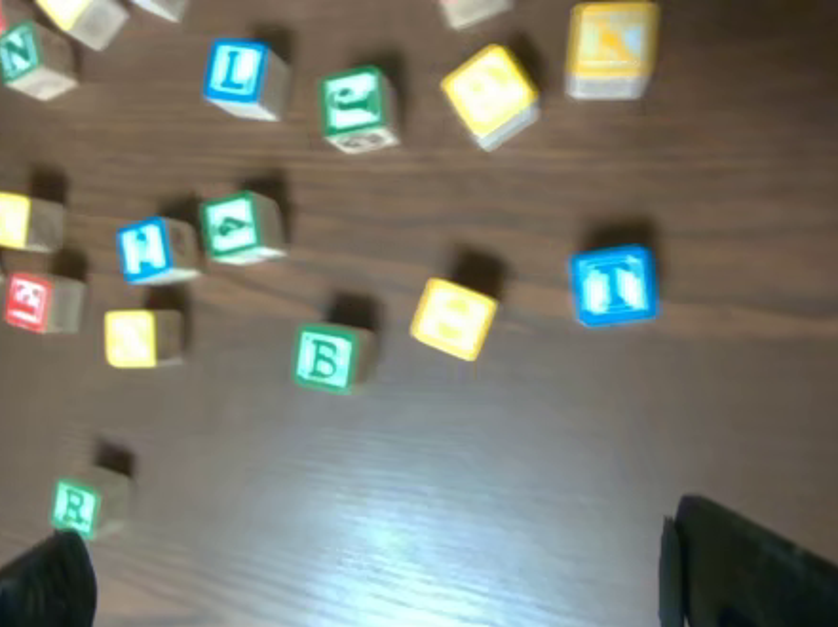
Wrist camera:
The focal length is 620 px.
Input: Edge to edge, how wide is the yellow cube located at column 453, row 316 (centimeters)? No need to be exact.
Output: Just about 3 centimetres.
